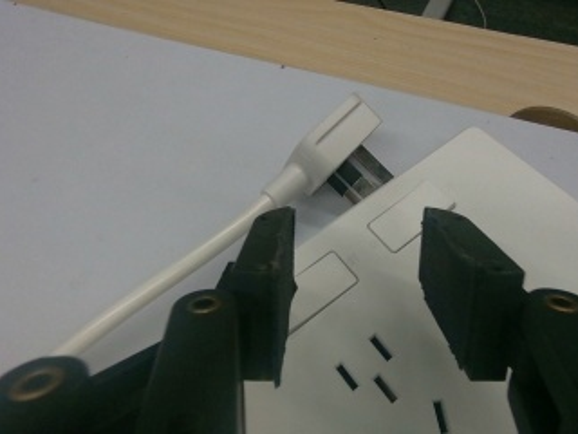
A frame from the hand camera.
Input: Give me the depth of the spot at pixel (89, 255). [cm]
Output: about 16.9 centimeters
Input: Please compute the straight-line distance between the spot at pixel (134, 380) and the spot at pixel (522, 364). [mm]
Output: about 65 millimeters
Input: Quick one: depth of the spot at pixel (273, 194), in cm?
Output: about 14.4 centimeters
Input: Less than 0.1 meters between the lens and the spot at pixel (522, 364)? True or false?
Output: true
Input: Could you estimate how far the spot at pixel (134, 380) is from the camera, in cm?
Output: about 6.7 centimeters
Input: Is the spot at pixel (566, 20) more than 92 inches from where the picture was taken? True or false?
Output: false
